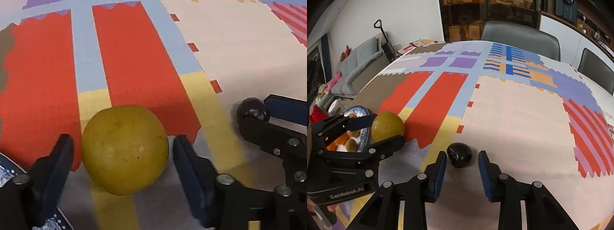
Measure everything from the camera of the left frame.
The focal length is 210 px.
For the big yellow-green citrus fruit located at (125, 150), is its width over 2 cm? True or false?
True
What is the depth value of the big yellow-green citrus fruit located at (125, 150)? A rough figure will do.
Looks like 9 cm.
